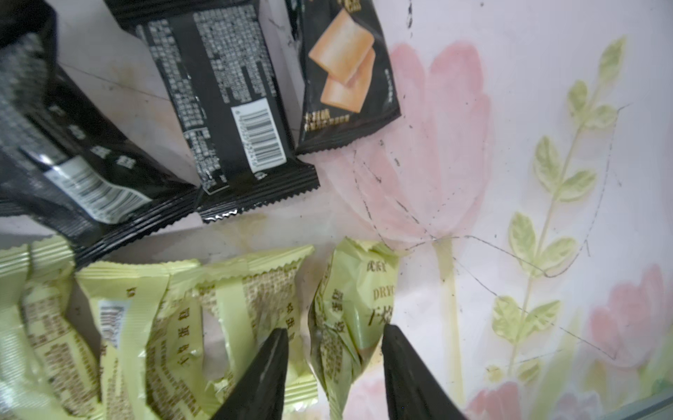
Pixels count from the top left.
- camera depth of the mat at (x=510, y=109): 14 centimeters
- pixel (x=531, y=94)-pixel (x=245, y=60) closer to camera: Pixel (x=245, y=60)
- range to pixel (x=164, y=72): 9 centimeters
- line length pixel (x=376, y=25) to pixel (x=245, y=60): 6 centimeters
